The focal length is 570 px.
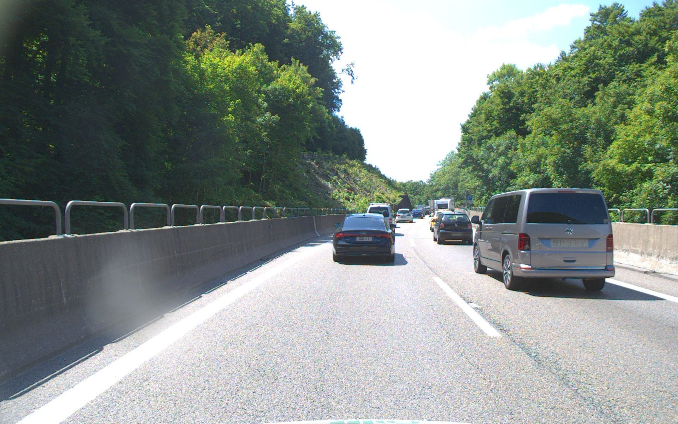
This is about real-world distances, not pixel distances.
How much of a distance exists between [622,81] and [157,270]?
2012 inches

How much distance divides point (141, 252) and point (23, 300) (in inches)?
123

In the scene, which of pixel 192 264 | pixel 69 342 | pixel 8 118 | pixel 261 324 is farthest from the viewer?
pixel 8 118

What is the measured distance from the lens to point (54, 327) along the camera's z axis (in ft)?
19.5

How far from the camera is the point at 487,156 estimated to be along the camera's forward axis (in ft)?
228

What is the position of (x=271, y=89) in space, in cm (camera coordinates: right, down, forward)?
(-968, -1504, 7582)

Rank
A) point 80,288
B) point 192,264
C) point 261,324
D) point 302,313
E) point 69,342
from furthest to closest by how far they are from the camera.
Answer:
point 192,264 > point 302,313 > point 261,324 > point 80,288 > point 69,342

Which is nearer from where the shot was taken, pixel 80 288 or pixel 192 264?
pixel 80 288

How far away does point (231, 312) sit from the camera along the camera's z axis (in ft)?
27.6

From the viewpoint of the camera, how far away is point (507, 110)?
73.2 m

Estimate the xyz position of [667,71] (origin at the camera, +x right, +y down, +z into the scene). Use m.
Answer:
(12.80, -5.18, 22.59)

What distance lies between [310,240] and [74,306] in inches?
844

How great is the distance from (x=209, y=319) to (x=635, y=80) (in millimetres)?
50613

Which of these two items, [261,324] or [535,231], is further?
[535,231]

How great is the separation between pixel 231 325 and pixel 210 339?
805 millimetres

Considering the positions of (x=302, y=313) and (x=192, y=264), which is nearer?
(x=302, y=313)

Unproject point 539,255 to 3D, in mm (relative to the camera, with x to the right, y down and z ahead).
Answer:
(3500, 815, 10259)

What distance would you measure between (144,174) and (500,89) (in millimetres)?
51532

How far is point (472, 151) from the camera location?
7994cm

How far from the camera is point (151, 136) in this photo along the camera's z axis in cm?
3573

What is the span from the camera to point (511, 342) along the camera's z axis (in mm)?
6633

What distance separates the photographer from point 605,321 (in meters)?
7.94

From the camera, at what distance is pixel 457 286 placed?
11490 millimetres
